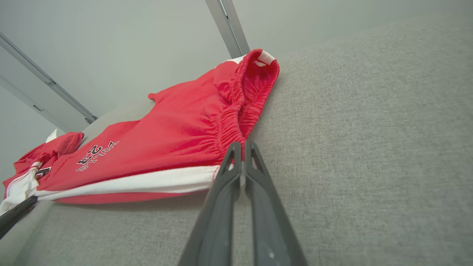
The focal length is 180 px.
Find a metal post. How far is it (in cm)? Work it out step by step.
Position in the image: (227, 25)
Endpoints: (219, 30), (239, 21)
Size in pixels = √((239 − 219)² + (30 − 21)²) = 22 px
True size ≈ 7.0 cm
Distance from the camera = focal length × true size ÷ size in pixels = 180 × 7.0 ÷ 22 = 57.3 cm
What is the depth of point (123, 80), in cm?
82.6
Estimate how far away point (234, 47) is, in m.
0.616
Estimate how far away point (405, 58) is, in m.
0.177
